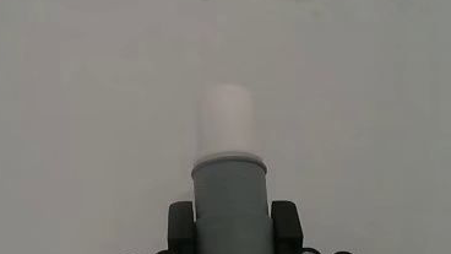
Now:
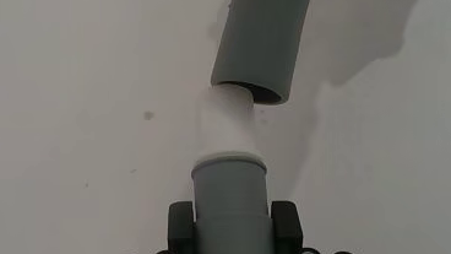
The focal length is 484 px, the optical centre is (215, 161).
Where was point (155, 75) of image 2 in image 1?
out of view
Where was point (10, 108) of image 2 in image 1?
out of view
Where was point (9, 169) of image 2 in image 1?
[76, 19]
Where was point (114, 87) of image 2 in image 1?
out of view
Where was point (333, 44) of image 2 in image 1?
out of view
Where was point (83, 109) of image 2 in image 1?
out of view
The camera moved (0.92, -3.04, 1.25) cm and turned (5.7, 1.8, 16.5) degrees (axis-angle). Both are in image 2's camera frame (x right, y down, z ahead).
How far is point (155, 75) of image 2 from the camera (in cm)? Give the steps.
In image 1: out of view, so can't triangulate
Estimated depth ≈ 25.2 cm
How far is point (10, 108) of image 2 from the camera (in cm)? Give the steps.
In image 1: out of view, so can't triangulate
Estimated depth ≈ 27.0 cm
